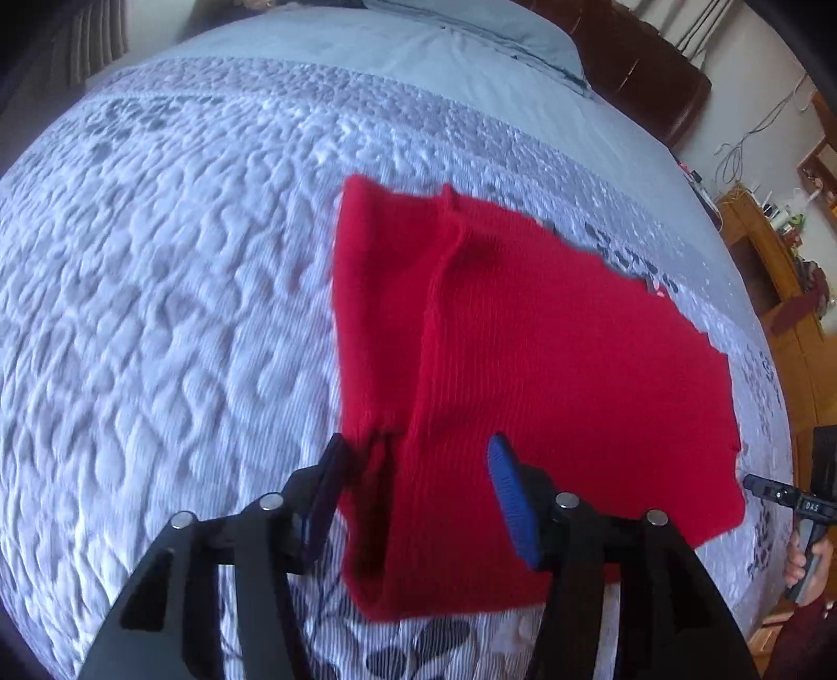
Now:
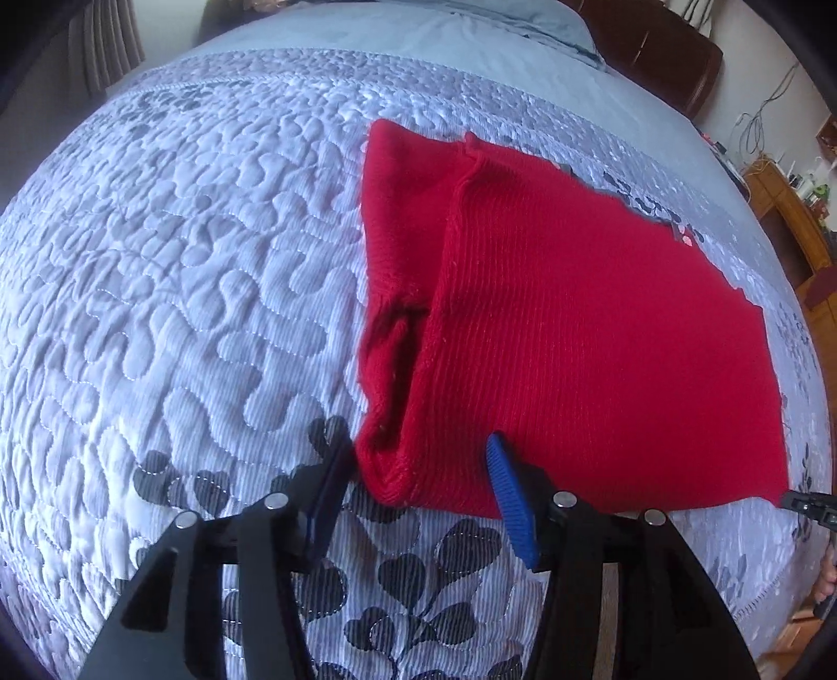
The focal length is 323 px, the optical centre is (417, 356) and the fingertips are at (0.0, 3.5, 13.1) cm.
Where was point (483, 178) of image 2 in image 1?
[463, 256]
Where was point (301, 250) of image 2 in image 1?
[268, 346]
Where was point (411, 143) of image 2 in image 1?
[388, 208]
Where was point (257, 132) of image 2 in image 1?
[221, 174]
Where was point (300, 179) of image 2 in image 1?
[265, 246]
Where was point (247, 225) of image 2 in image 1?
[208, 308]
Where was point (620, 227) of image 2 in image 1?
[598, 292]
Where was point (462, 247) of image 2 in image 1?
[440, 354]
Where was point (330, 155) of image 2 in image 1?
[300, 212]
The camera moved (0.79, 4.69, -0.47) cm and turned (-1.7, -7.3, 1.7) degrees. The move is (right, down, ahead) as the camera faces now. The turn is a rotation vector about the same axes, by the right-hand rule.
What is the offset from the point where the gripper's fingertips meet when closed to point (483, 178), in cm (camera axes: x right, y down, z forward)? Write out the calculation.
Same point in image 1: (463, 256)
Lens distortion: too large to triangulate
Depth by eye ≈ 17.8 cm
Right of the camera ≈ 4.2 cm
Down from the camera ≈ -11.2 cm
From the fingertips = (right, down, depth) - fingertips = (4.2, -11.2, 17.8) - (0.0, 3.5, 13.1) = (4.2, -14.7, 4.7) cm
Would closing now pinch that exact spot? no
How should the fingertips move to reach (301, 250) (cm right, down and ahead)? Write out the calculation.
Same point in image 1: (268, 346)
Lens distortion: too large to triangulate
Depth by eye ≈ 15.0 cm
Right of the camera ≈ -5.9 cm
Down from the camera ≈ -5.3 cm
From the fingertips = (right, down, depth) - fingertips = (-5.9, -5.3, 15.0) - (0.0, 3.5, 13.1) = (-5.9, -8.8, 1.9) cm
Would closing now pinch that exact spot? no
